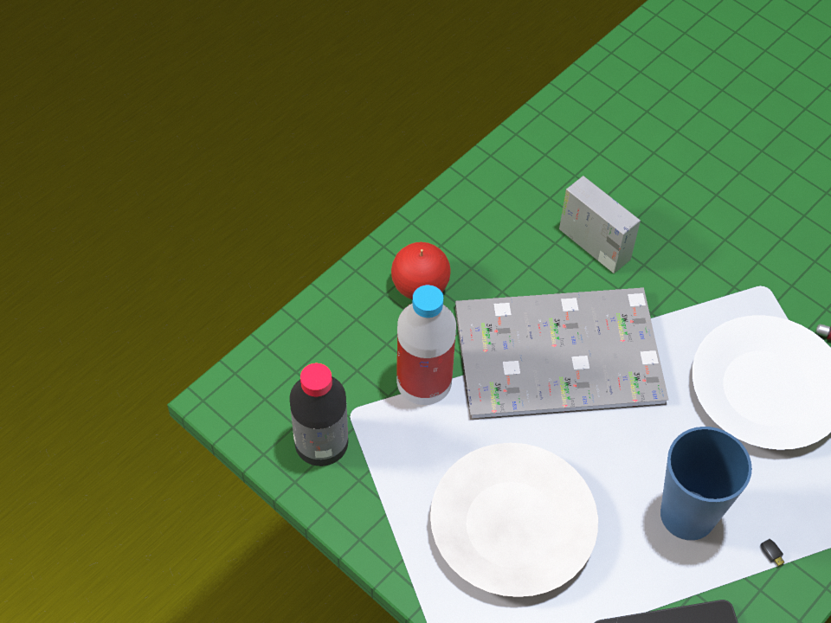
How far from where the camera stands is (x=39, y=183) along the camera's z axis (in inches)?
106.50

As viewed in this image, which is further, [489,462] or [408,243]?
[408,243]

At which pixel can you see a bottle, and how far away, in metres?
(318, 416), 1.364 metres

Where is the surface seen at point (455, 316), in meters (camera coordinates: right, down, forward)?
(0.045, 0.005, 1.550)

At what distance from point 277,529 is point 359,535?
93.9 centimetres

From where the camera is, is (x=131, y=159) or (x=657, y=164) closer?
(x=657, y=164)

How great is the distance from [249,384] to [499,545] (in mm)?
321

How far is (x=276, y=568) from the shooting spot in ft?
7.478

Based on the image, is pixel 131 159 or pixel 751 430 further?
pixel 131 159

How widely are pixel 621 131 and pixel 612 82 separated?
0.080 meters

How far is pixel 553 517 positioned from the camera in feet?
4.636

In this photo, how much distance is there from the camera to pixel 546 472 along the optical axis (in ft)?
4.693

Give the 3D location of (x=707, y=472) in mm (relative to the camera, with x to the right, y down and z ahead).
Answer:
(292, 160, 1397)

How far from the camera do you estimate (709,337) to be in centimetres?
151.5

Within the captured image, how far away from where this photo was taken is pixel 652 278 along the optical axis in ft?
5.191

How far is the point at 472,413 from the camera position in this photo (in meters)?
1.469

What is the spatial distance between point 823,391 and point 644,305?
0.211 m

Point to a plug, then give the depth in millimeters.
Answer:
[772, 551], 1392 millimeters

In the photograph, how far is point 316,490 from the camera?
143.1 cm
